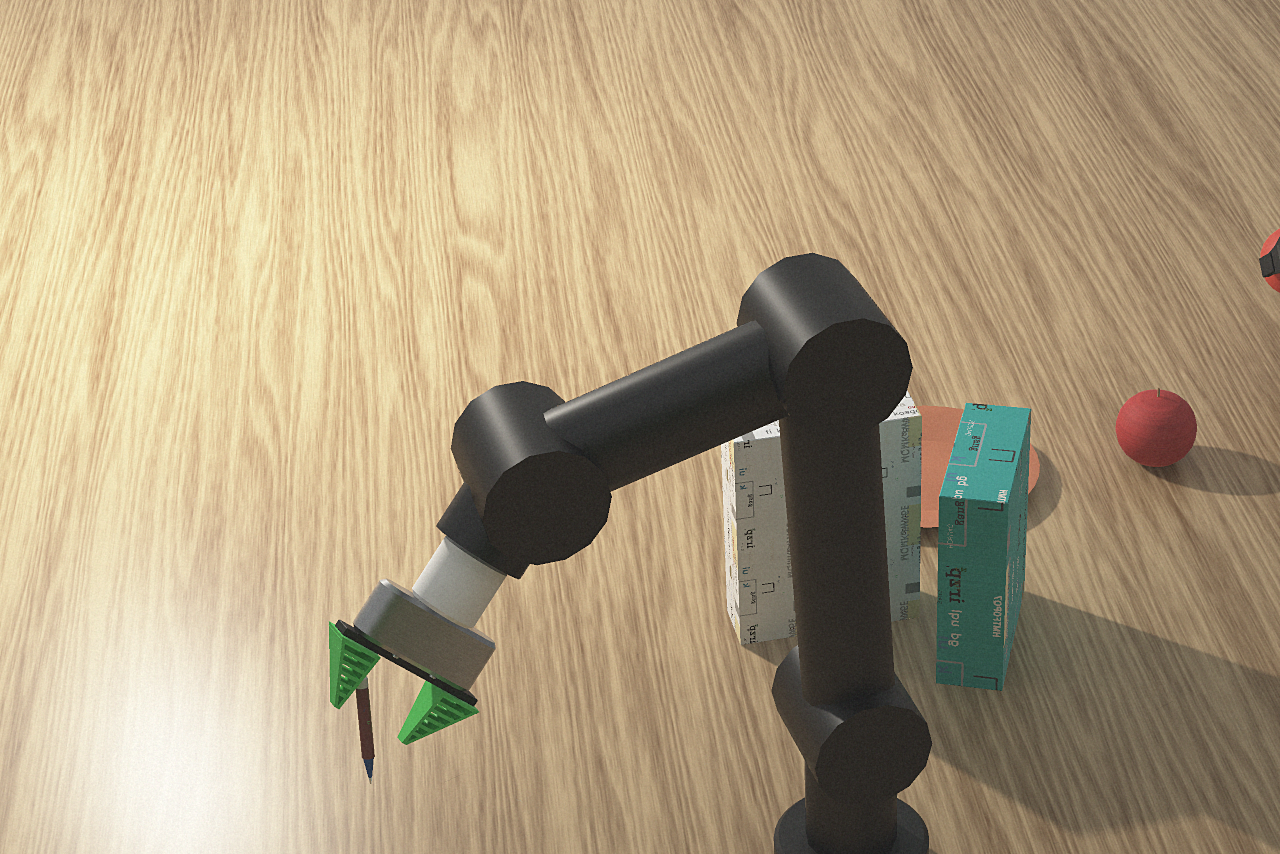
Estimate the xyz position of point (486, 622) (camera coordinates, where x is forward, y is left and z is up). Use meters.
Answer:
(2.378, 0.144, -0.183)

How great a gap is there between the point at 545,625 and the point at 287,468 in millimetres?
404

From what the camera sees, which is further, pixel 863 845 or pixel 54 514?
pixel 54 514

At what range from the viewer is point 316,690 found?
90.59 inches

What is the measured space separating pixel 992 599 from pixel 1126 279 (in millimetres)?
791

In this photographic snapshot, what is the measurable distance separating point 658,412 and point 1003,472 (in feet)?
1.631

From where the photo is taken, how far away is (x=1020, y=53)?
11.269 feet

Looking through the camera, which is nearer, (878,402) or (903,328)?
(878,402)

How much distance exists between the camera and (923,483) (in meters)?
2.536

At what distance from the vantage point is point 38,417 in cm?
273.8

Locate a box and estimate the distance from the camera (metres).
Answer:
(982, 545), 2.175 metres

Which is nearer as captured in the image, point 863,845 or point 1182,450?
point 863,845

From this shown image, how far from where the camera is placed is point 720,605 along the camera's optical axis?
2.383m

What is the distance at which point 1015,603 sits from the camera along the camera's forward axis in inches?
90.55

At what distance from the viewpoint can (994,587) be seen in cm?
219.5

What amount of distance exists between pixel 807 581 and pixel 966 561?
1.131ft

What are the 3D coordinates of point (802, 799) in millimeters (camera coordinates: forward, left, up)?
(2086, -134, -307)

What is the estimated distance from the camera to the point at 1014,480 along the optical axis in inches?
85.82
